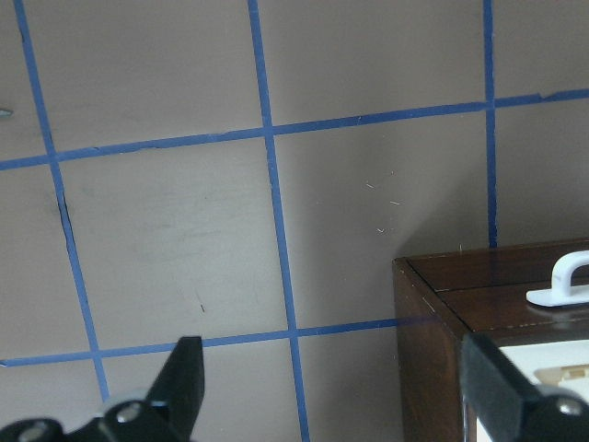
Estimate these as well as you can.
Relative to the camera, the surface at <369, 192> sits at a depth of 47.9 cm.
From the viewpoint of this photo, the surface at <456, 421> is 33.1 cm away.
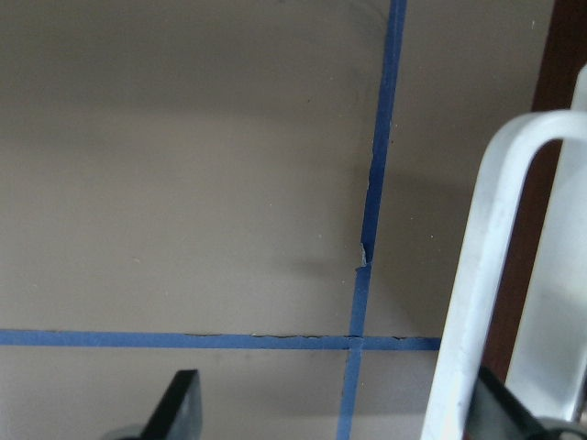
Relative to the camera, the surface at <453, 80> sits at a depth of 26.4 cm.
From the viewpoint of this photo, the surface at <283, 16> is 24.1 cm away.
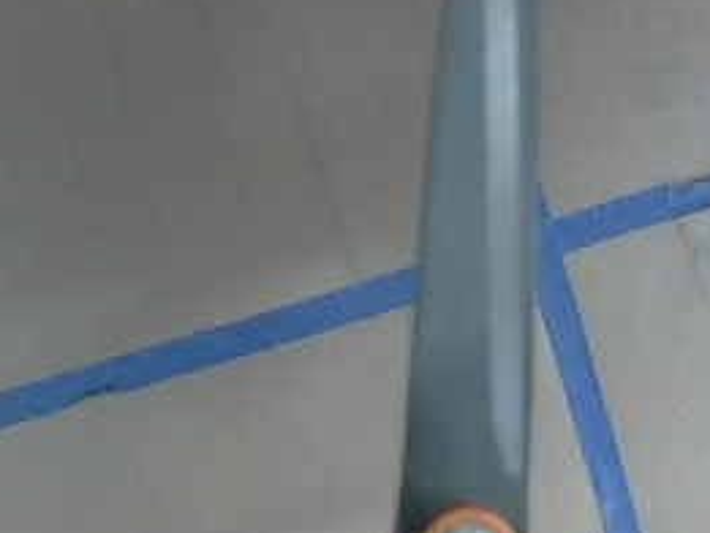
Relative to the camera, the surface at <708, 33> sits at a depth of 34.0 cm.
From the viewpoint of this photo, the surface at <276, 42> is 33.7 cm away.
